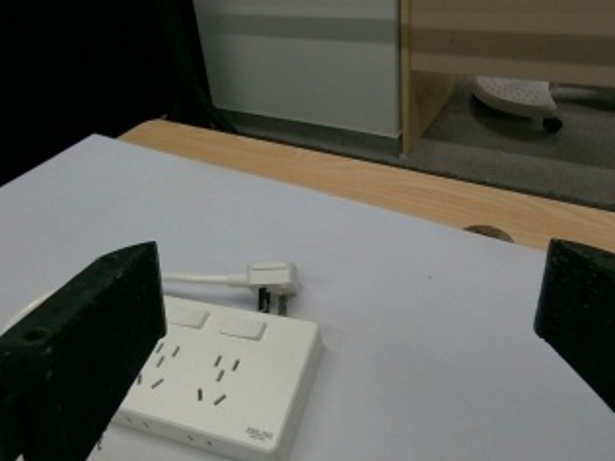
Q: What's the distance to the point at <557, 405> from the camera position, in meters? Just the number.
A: 0.239
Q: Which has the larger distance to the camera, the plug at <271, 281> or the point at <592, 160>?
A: point at <592, 160>
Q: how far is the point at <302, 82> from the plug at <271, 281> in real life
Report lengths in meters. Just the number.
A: 1.450
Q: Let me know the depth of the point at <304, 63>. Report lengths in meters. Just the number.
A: 1.567
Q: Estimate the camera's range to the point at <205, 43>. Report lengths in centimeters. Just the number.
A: 173.6
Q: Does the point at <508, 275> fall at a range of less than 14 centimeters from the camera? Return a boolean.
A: False
